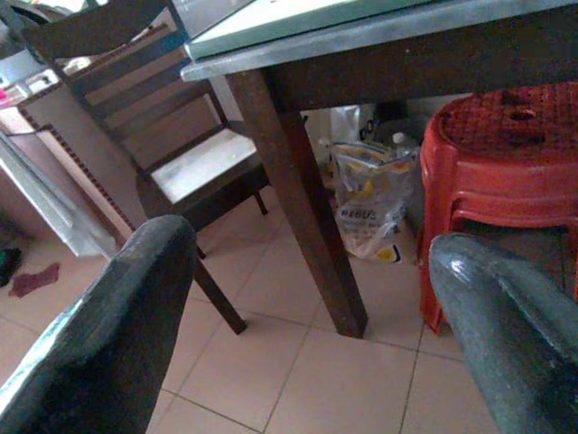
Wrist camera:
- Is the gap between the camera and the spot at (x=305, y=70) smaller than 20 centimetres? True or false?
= False
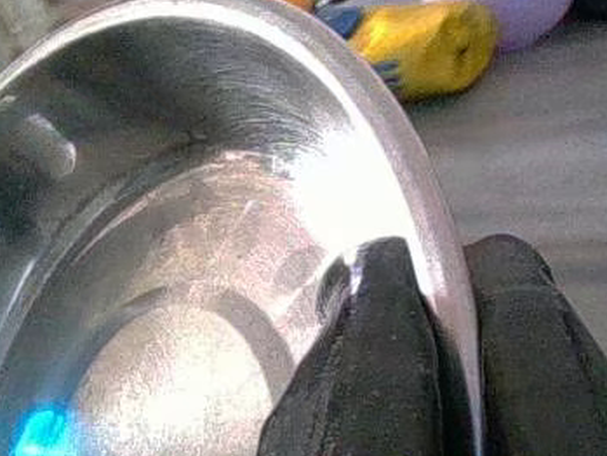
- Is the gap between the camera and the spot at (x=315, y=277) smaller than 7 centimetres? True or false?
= False
